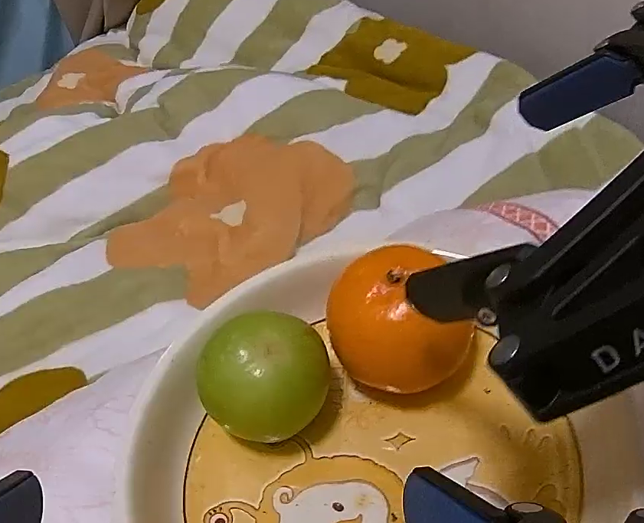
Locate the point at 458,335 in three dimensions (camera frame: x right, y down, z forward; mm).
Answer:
(55, 28, 224)

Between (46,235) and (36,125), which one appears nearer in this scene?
(46,235)

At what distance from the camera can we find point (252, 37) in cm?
92.7

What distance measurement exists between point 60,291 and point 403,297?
471mm

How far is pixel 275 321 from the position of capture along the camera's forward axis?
0.222 metres

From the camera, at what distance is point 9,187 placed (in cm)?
68.1

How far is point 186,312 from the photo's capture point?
54.6 centimetres

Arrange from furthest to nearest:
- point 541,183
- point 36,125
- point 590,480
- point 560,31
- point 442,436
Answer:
point 560,31 > point 36,125 > point 541,183 > point 442,436 > point 590,480

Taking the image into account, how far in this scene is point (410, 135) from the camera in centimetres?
68.7

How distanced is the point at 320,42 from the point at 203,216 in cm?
42.4

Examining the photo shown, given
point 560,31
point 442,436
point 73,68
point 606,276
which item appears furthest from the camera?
point 73,68

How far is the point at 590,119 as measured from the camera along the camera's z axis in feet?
2.059

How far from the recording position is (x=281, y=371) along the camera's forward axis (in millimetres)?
210

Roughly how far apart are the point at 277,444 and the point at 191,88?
0.643 metres

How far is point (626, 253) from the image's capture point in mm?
103

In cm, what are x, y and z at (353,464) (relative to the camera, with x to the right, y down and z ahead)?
(1.4, 8.1, 22.2)

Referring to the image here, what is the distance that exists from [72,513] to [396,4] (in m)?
1.238

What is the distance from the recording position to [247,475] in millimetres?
222

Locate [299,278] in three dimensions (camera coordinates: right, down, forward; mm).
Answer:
(-11, 8, 263)

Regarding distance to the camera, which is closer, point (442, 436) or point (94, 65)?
point (442, 436)

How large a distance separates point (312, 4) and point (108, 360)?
0.710m

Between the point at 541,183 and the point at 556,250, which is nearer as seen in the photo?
the point at 556,250

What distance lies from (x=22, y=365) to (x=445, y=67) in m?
0.639
